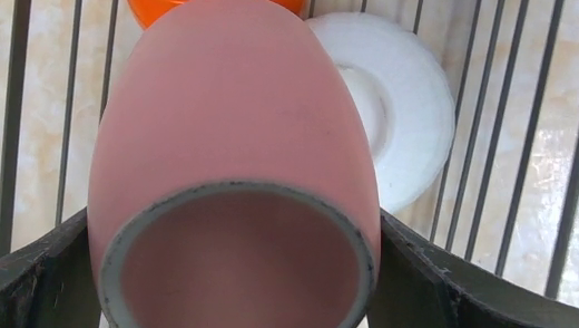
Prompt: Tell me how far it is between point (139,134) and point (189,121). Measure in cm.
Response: About 1.2 cm apart.

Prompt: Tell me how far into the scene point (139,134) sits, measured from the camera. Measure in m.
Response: It's 0.100 m away.

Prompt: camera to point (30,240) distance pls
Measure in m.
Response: Approximately 0.370 m.

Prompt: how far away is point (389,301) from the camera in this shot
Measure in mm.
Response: It's about 117 mm away.

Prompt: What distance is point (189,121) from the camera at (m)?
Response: I'd say 0.098 m.

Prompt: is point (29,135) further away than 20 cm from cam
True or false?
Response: True.

